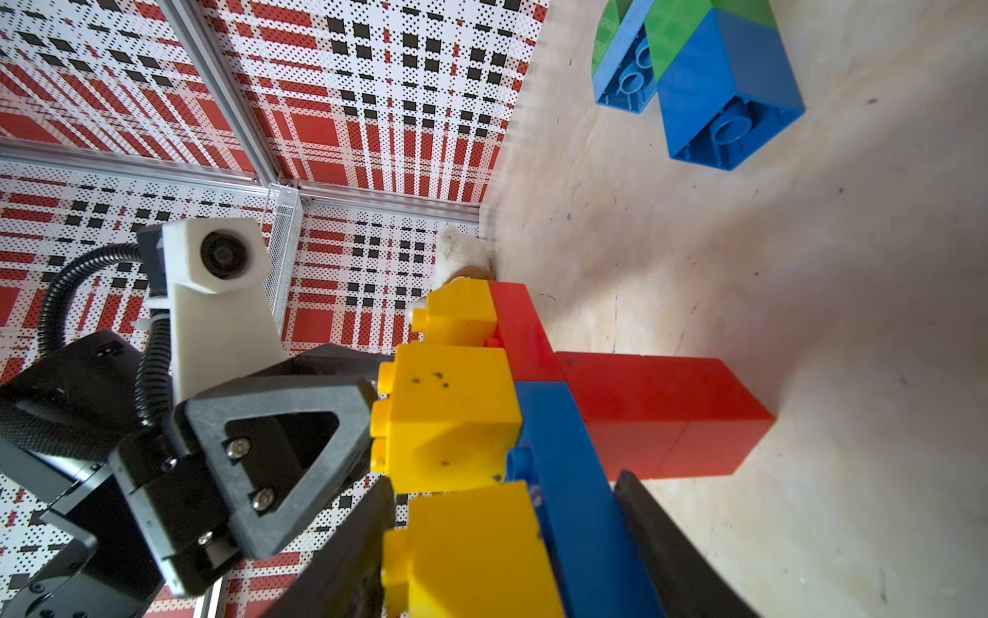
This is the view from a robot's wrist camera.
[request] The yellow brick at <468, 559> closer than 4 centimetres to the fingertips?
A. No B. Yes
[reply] B. Yes
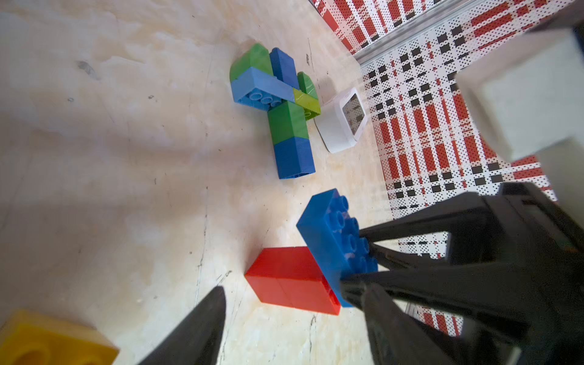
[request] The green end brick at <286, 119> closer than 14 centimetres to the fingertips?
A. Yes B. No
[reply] B. No
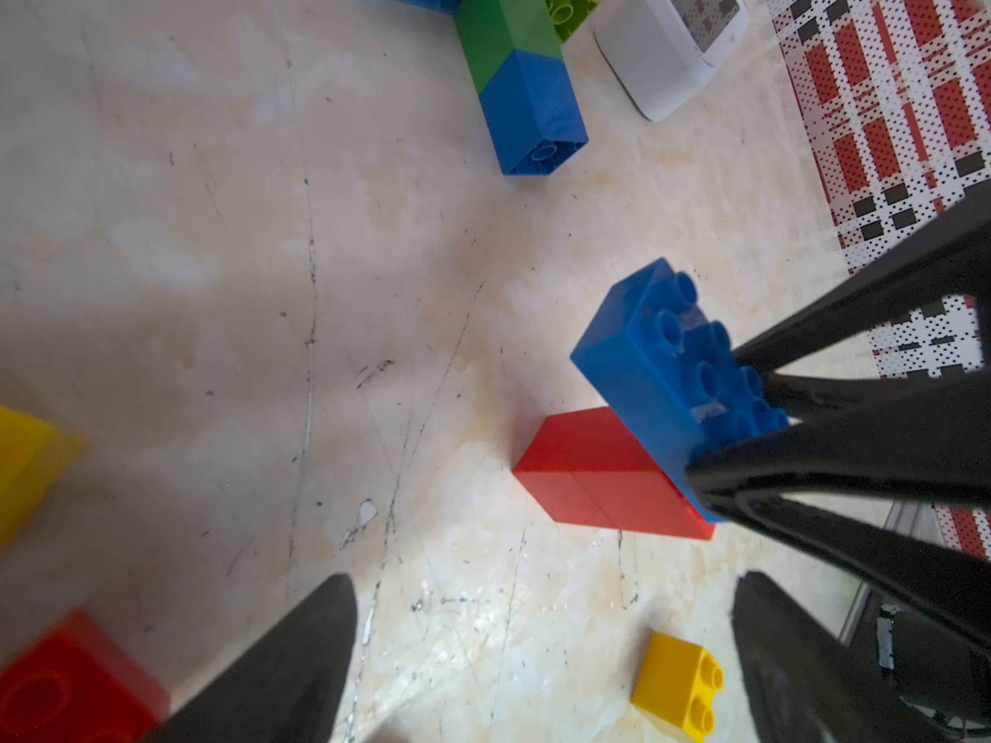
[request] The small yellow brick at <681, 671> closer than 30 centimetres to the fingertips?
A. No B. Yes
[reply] B. Yes
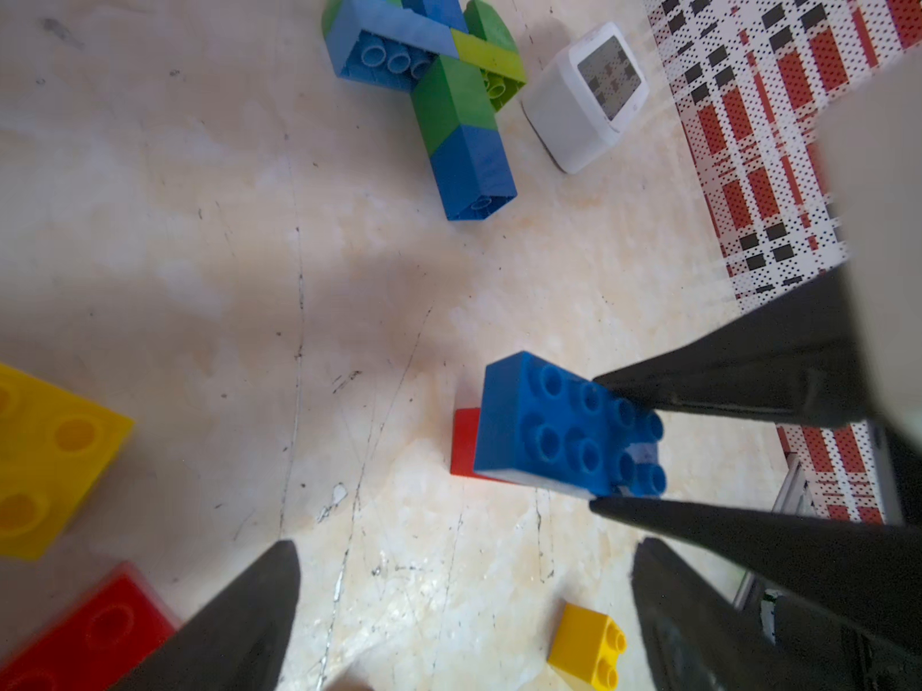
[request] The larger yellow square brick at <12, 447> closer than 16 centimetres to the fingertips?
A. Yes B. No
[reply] A. Yes
